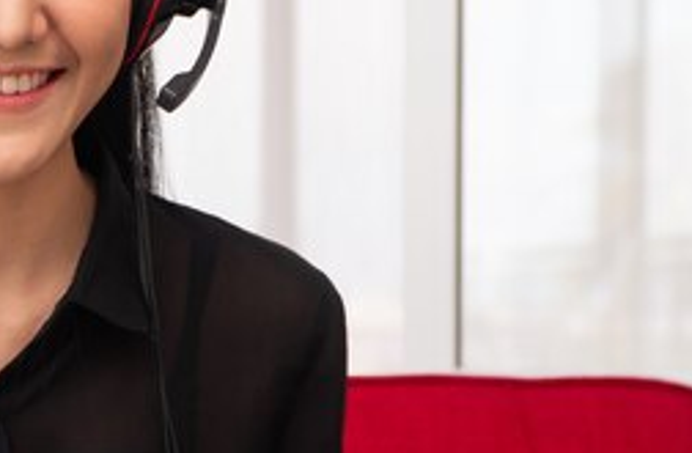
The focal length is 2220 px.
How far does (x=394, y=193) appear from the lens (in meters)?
2.56

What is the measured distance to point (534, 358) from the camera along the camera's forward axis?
2.32 metres

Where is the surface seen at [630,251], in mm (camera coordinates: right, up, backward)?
(293, -25, -2314)

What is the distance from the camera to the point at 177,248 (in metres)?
1.32

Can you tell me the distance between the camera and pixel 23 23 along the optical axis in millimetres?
1039

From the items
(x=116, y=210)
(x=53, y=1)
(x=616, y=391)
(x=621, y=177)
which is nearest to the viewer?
(x=53, y=1)

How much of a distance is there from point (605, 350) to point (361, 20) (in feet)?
1.66

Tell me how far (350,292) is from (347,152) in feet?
0.53

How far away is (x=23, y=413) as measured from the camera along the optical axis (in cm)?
122

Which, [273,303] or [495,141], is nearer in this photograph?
[273,303]

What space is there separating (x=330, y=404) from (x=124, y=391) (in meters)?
0.14

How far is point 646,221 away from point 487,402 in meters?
0.81

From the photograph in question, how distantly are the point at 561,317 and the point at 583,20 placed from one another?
31 cm

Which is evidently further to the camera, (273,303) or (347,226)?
(347,226)

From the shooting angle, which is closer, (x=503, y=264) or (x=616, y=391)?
(x=616, y=391)

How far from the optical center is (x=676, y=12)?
2.32 metres

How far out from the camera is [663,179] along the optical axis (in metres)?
2.31

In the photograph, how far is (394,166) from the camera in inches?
101

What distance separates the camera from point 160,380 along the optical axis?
1182mm

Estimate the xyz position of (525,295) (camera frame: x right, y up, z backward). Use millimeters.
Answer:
(187, -71, -2324)

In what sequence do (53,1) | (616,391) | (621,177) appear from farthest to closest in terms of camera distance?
(621,177) > (616,391) > (53,1)

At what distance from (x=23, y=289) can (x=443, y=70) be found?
114cm

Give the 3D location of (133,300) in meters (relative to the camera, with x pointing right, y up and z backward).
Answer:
(-0.12, -0.04, -1.25)
